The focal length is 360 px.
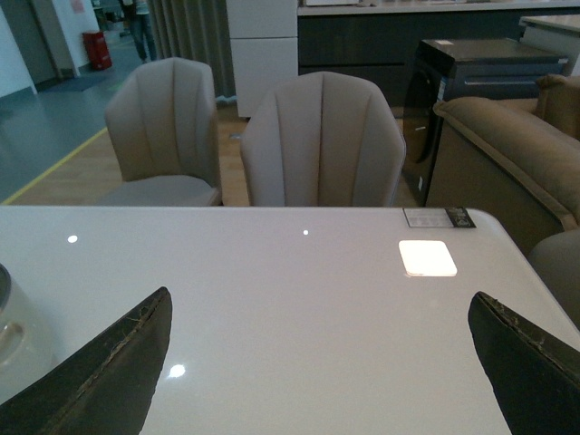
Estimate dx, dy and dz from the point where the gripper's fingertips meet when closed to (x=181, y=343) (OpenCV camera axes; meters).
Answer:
(-0.162, 0.151, 0.410)

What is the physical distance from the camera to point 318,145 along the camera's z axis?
3.461 feet

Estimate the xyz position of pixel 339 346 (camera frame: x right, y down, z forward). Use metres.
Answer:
(0.069, 0.176, 0.509)

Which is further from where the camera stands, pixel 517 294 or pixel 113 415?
pixel 517 294

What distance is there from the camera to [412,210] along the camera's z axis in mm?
827

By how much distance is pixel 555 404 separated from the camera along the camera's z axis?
72mm

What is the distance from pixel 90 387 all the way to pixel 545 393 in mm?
90

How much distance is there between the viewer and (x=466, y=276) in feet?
2.065

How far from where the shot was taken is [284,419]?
16.51 inches

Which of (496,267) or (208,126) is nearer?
(496,267)

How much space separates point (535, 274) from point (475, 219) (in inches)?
7.33

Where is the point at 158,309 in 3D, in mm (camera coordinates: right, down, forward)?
(-33, 22, 90)

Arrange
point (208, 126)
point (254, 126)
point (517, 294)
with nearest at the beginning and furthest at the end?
point (517, 294) → point (254, 126) → point (208, 126)

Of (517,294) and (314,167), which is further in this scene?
(314,167)

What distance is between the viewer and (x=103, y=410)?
0.069 meters

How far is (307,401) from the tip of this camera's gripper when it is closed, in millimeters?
391

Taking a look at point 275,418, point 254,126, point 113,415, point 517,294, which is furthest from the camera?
point 254,126

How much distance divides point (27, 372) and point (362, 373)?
0.394 m

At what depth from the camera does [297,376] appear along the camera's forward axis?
18.39 inches

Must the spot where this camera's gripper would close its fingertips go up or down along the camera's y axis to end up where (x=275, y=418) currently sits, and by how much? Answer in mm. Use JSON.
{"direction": "down", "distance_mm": 207}

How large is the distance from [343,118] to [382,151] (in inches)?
5.83

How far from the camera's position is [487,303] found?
0.306 feet

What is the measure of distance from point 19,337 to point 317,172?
83.8 centimetres

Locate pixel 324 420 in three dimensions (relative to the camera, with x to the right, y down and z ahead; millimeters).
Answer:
(40, 232, 418)

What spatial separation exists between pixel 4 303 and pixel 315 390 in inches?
14.30

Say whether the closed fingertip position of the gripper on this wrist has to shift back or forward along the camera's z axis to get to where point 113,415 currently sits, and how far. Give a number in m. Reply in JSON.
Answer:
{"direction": "back", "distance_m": 0.027}

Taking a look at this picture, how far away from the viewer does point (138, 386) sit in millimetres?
81
